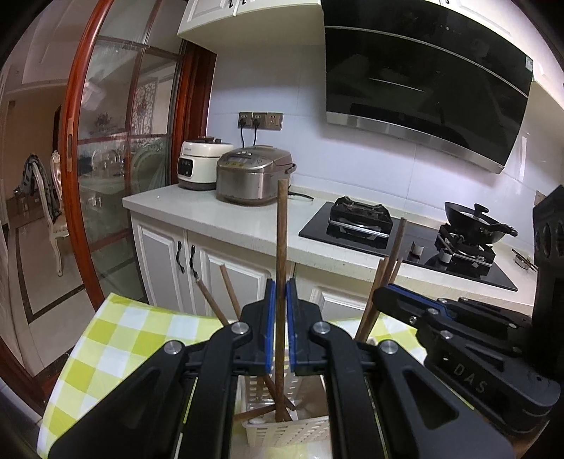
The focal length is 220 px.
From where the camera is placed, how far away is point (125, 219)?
955 millimetres

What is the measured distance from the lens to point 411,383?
0.050m

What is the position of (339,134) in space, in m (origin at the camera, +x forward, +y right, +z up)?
(0.933, 0.274, 0.462)

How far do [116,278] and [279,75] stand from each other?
1.408 m

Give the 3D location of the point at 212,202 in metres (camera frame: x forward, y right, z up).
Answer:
(0.804, -0.263, 0.114)

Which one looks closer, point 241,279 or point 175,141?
point 241,279

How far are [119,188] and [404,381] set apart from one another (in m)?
1.217

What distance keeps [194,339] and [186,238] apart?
1.406 ft

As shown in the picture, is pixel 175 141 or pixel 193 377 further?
pixel 175 141

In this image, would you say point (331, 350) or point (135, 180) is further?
point (135, 180)

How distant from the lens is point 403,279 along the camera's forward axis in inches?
17.65

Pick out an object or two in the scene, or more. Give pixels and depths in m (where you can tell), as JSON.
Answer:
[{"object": "white perforated utensil basket", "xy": [282, 434]}, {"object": "wok", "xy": [476, 222]}, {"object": "red-framed glass door", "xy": [116, 141]}, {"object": "upright brown chopstick", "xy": [281, 247]}, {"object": "yellow-and-white checked cloth", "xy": [116, 346], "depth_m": 0.267}, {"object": "range hood", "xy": [423, 88], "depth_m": 0.558}]

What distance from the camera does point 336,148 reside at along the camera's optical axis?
0.960 metres

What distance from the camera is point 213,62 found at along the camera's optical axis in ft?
3.244

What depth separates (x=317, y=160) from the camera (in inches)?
40.01

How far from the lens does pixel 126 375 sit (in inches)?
8.80

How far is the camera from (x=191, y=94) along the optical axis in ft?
3.427

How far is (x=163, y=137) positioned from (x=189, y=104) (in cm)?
25.4
